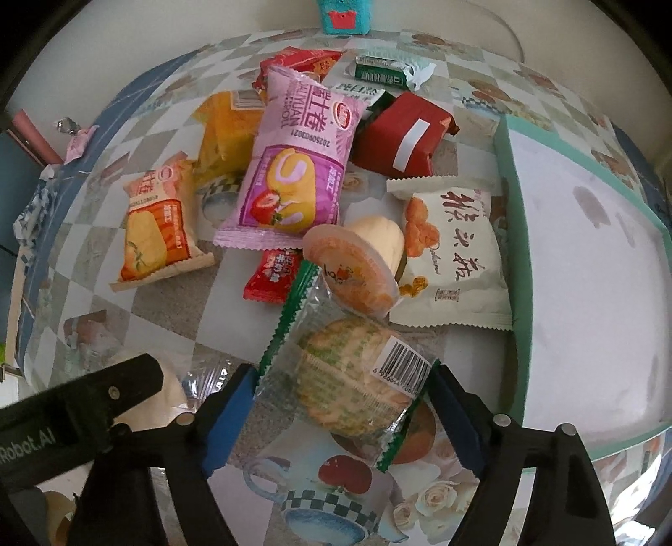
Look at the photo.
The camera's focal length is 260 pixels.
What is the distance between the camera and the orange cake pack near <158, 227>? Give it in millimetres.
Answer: 115mm
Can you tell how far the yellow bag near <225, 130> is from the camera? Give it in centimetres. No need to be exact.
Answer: 12cm
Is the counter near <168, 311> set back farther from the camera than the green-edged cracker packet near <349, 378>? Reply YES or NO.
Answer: YES
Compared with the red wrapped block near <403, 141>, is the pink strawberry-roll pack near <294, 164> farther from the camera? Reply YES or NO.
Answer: NO
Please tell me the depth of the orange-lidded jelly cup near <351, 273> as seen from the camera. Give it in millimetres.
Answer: 103mm
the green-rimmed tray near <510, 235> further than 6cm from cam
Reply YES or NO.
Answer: YES
